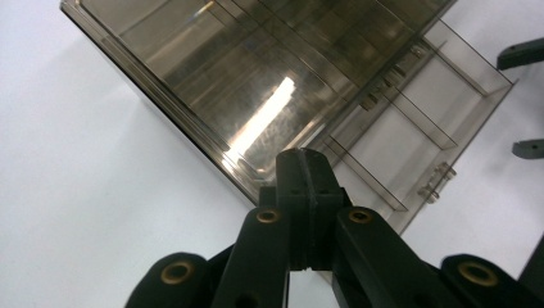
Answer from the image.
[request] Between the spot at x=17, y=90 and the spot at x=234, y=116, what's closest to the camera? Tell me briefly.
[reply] The closer one is the spot at x=234, y=116.
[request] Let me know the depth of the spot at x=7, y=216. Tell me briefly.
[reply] Maybe 198 millimetres.
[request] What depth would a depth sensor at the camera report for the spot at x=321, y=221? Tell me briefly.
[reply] Somewhere near 79 millimetres.
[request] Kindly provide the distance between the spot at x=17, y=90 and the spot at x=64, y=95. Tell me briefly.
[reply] It comes to 35 millimetres.
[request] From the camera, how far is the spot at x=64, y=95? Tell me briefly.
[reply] Roughly 220 millimetres.
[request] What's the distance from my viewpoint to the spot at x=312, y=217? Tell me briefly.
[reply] The spot at x=312, y=217 sits about 79 millimetres away.
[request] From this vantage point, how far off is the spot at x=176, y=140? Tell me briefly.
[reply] Depth: 222 millimetres.
